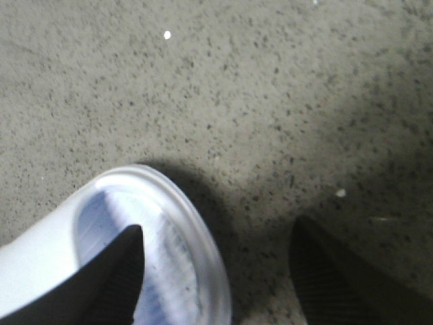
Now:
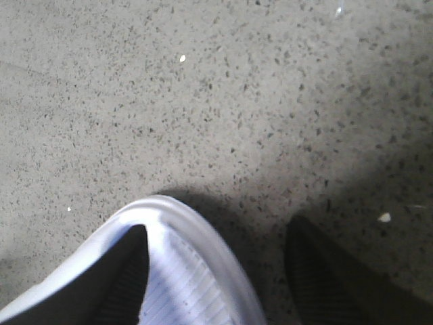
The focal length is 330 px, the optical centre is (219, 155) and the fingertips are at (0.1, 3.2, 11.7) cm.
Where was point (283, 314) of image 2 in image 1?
[244, 280]
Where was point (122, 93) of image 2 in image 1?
[104, 65]
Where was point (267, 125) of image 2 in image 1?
[243, 104]
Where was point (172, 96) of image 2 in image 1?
[155, 72]
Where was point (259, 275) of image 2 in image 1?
[225, 244]
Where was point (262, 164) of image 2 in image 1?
[235, 140]
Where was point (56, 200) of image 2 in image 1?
[30, 168]
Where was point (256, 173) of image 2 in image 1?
[229, 149]
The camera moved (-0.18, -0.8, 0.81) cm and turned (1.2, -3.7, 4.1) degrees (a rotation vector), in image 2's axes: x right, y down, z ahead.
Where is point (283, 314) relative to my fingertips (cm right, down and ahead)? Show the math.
In image 1: (244, 280)
Lens distortion: small
With the camera's turn undone = (244, 280) rotated by (-1.2, 3.7, -4.1) degrees = (275, 286)
Parallax in y = 286 - 314 = -28 px
Pixels from centre = 286 - 155 = 131 px
Depth = (focal length * move down - pixels from centre * move ahead) / parallax = (330 * (-0.8) - 131 * 0.81) / (-28) = (-264 - 106.11) / (-28) = -370.11 / (-28) = 13.2 cm
Right of the camera = (x - centre x) * depth / focal length = (283 - 219) * 13.2 / 330 = 2.6 cm
Down from the camera = (y - centre y) * depth / focal length = (314 - 155) * 13.2 / 330 = 6.4 cm
Offset = (right, down, depth) - fingertips = (2.6, 6.4, 13.2) - (0.1, 3.2, 11.7) = (2.5, 3.2, 1.5) cm
If I closed now, would that point be between the fingertips? no
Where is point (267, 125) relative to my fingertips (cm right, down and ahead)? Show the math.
In image 1: (243, 104)
Lens distortion: small
With the camera's turn undone = (243, 104) rotated by (-1.2, 3.7, -4.1) degrees = (261, 108)
Parallax in y = 108 - 125 = -17 px
Pixels from centre = 108 - 155 = -47 px
Depth = (focal length * move down - pixels from centre * move ahead) / parallax = (330 * (-0.8) - (-47) * 0.81) / (-17) = (-264 - (-38.07)) / (-17) = -225.93 / (-17) = 13.3 cm
Right of the camera = (x - centre x) * depth / focal length = (267 - 219) * 13.3 / 330 = 1.9 cm
Down from the camera = (y - centre y) * depth / focal length = (125 - 155) * 13.3 / 330 = -1.2 cm
Offset = (right, down, depth) - fingertips = (1.9, -1.2, 13.3) - (0.1, 3.2, 11.7) = (1.8, -4.4, 1.6) cm
If I closed now, would that point be between the fingertips? no
